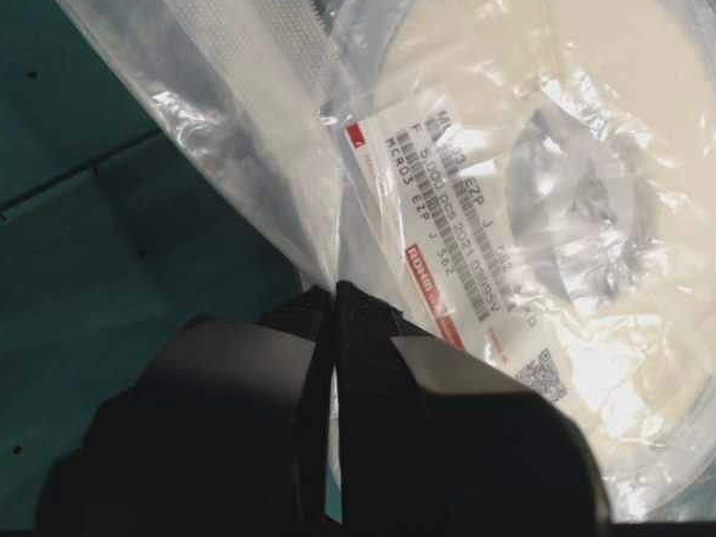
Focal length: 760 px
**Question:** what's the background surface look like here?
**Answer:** It's a dark green surface with a few small dark spots and a dark line across it.

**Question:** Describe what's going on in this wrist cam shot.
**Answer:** A black two-jaw gripper is at the edge of a clear plastic bag. Inside the bag is a cream-coloured reel with a white label carrying barcodes, a QR code and a red ROHM logo.

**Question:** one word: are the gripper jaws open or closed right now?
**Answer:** Closed

**Question:** What's the depth of the bag located at (262, 166) in this frame? Round it.
**Answer:** 17 cm

